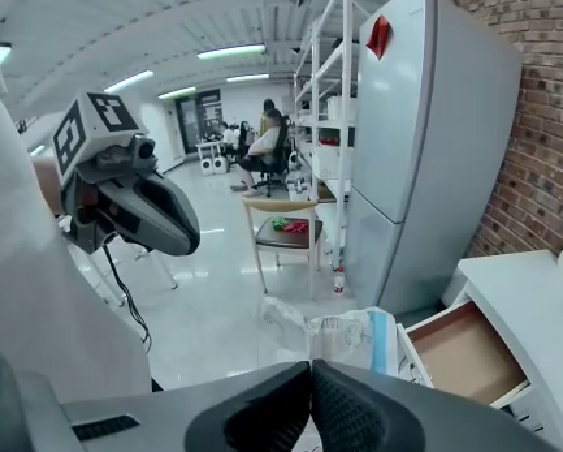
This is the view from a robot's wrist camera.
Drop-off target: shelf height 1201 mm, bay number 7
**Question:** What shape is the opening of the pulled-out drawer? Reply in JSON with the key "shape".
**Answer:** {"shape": "rectangular"}

**Question:** Estimate how far the crumpled plastic bag seen at column 327, row 327 lies from the open drawer seen at column 463, row 354 in the physical scene. Answer in centimetres.
**Answer:** Around 67.9 centimeters, point to point.

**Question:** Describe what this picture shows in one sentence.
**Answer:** A wide view of an indoor workspace shows gripper jaws in the foreground, a chair, a tall fridge beside a brick wall, an open drawer, and people sitting in the background.

**Question:** Given the crumpled plastic bag seen at column 327, row 327 and the point at column 258, row 364, return the one closer to the camera.
**Answer:** The crumpled plastic bag seen at column 327, row 327, it seems.

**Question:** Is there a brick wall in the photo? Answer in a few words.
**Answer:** Yes, on the right.

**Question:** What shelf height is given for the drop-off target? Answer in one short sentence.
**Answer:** The shelf height given is 1201 mm.

**Question:** Along the viewing direction, how far away is the open drawer seen at column 463, row 354 in centimetres?
**Answer:** Approximately 37.9 centimeters.

